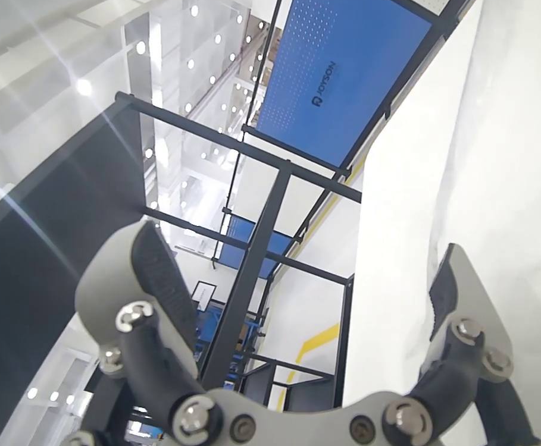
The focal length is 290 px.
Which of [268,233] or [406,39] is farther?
[406,39]

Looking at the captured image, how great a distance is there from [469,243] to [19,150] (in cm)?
461.0

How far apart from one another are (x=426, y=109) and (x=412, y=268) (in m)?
0.181

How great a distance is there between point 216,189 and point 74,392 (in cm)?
369.1

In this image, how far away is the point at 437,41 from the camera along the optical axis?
1865 mm

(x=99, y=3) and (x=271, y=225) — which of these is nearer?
(x=271, y=225)

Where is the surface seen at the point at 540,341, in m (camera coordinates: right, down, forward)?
(0.112, 0.050, 0.101)

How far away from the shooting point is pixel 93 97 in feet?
13.694

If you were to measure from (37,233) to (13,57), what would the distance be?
3.734 m

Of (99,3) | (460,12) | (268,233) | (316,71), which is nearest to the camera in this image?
(268,233)

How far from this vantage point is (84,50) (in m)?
3.649

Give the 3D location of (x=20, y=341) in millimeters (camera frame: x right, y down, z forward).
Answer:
(-415, 195, 489)

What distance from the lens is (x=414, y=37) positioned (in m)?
1.895

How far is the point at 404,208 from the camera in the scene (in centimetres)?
25.8

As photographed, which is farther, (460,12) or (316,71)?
(316,71)

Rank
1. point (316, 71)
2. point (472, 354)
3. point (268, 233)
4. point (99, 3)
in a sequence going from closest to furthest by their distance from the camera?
point (472, 354) → point (268, 233) → point (316, 71) → point (99, 3)

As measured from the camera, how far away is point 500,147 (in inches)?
6.47

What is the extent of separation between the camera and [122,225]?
2.369ft

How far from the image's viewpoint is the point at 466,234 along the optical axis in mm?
168

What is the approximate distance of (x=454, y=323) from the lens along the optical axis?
0.248 feet

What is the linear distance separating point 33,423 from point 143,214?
15.124 ft

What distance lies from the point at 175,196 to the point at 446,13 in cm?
475.8

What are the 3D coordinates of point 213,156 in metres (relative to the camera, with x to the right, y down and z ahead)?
(-0.992, -1.179, 5.196)
